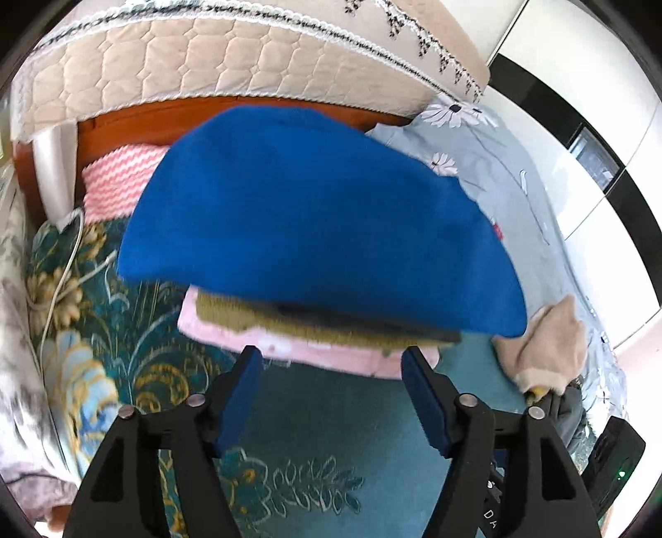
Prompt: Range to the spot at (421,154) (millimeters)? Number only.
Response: 525

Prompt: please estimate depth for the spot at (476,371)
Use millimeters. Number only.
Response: 279

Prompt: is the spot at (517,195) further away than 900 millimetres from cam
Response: no

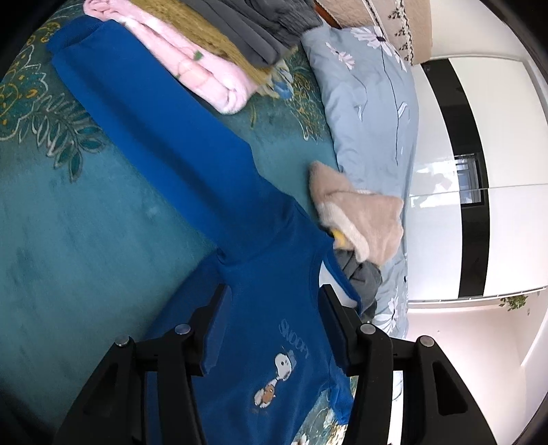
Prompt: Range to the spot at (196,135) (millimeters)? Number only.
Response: 194

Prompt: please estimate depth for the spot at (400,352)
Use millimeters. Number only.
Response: 66

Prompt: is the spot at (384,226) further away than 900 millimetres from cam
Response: no

